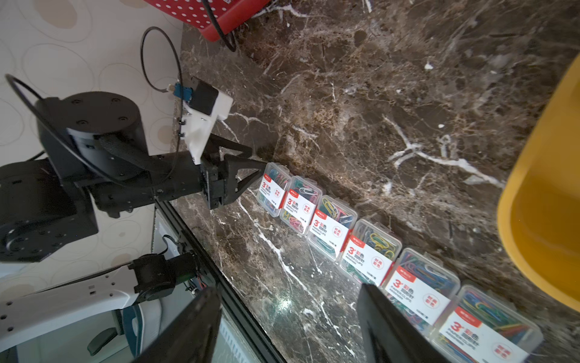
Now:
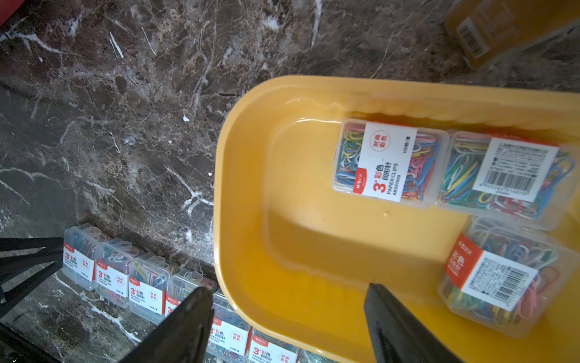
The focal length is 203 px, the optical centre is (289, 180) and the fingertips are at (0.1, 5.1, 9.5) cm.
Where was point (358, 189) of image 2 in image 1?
out of view
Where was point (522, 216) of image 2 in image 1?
out of view
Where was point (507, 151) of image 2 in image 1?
out of view
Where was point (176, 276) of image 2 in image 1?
[364, 220]
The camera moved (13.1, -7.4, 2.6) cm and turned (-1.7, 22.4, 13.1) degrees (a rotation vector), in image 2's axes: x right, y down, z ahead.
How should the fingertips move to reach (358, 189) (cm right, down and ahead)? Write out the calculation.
In image 1: out of view, so can't triangulate
Depth ≈ 14.9 cm
Right of the camera = (x - centre x) * depth / focal length = (358 - 289) * 14.9 / 203 = 5.1 cm
Down from the camera = (y - centre y) * depth / focal length = (189 - 180) * 14.9 / 203 = 0.7 cm
From the fingertips = (right, down, depth) - fingertips = (5.1, 0.7, 14.9) - (0.1, 5.1, 9.5) = (5.0, -4.4, 5.4) cm
Between the fingers? no
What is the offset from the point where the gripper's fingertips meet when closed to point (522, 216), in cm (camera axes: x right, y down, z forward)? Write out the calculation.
In image 1: out of view, so can't triangulate
Depth ≈ 13.4 cm
Right of the camera ≈ 15.5 cm
Down from the camera ≈ 2.2 cm
From the fingertips = (right, down, depth) - fingertips = (15.5, 2.2, 13.4) - (0.1, 5.1, 9.5) = (15.4, -2.9, 3.9) cm
Between the fingers? no
